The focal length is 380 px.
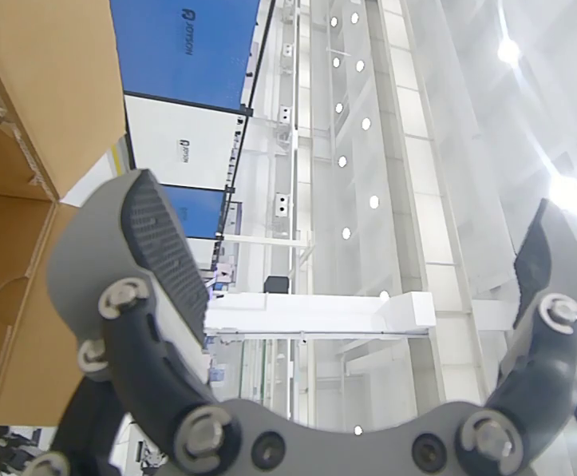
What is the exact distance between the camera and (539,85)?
384.9 cm

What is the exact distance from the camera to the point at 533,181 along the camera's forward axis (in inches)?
159.70

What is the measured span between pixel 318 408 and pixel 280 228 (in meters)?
3.165

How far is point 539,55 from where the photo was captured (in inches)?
151.43

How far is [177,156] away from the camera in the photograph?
3.889 m

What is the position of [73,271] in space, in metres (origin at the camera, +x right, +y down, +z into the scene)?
(-0.048, 0.007, 0.093)

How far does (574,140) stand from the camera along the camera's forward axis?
3555 millimetres

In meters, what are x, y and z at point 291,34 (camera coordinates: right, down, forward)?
(0.025, -4.358, 7.768)

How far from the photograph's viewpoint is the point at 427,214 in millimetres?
5160

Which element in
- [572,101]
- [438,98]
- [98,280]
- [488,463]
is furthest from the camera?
[438,98]

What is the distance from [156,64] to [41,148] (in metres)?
2.828

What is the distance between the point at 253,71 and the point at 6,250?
111.84 inches

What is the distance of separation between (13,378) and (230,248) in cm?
682.2

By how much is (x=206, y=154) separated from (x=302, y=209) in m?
3.714

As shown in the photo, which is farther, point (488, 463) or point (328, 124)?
point (328, 124)

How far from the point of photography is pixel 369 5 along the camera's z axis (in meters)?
6.413

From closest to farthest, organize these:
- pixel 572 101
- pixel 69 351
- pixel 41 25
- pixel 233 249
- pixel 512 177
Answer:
1. pixel 41 25
2. pixel 69 351
3. pixel 572 101
4. pixel 512 177
5. pixel 233 249

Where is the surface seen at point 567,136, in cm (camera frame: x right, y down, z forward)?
(299.5, -105.5, 360.1)

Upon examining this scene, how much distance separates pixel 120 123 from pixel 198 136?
3.273 meters

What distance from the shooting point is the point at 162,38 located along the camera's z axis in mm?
2622

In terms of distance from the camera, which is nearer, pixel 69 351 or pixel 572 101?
pixel 69 351

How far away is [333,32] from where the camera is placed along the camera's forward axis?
7.651 meters

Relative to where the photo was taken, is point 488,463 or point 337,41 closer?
point 488,463
